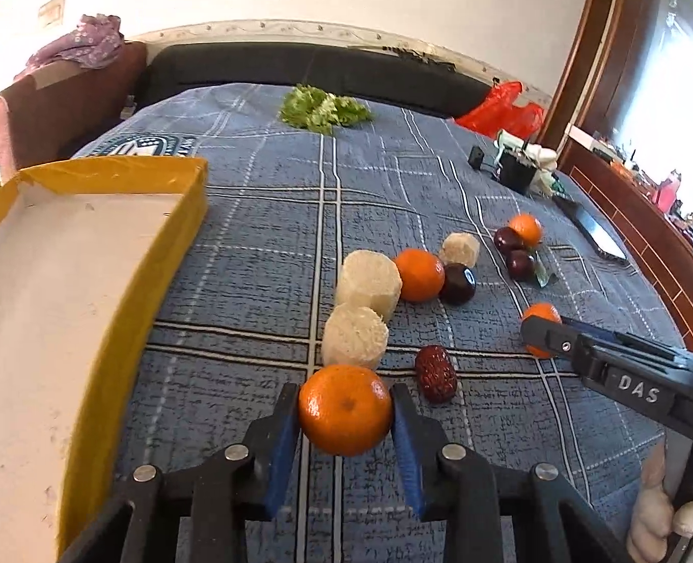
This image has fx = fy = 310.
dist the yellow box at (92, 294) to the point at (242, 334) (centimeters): 11
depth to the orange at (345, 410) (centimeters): 10
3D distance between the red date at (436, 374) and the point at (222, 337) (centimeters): 11
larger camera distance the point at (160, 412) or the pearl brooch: Not in the image.
